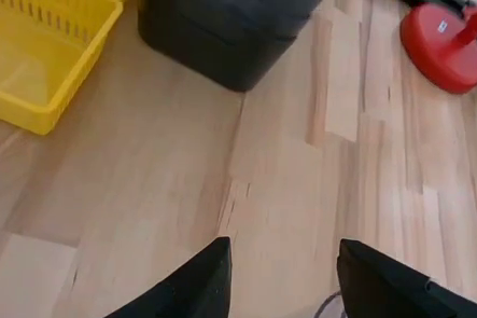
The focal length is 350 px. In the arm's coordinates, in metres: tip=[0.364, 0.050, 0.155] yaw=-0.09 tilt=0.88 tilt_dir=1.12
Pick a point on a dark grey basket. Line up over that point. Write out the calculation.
Dark grey basket: pixel (227, 27)
Spot straight below the gripper: (178, 308)
Gap right in the picture: about 0.003 m
Gap up in the picture: about 0.204 m
Picture right, in the arm's axes = (cos(yaw), sin(yaw)) = (cos(-0.09), sin(-0.09)) = (0.996, -0.090)
Picture up, in the arm's axes = (-sin(yaw), cos(yaw)) = (0.090, 0.996)
Move = gap right * picture right + gap up * picture up = 0.003 * (0.996, -0.090) + 0.204 * (0.090, 0.996) = (0.021, 0.203) m
Target = tip + move = (0.364, 0.050) + (0.021, 0.203) = (0.385, 0.253) m
Distance to move = sqrt(0.021^2 + 0.203^2) = 0.204 m
Lined up before moving (within 0.02 m)? 0.204 >= 0.02, so no
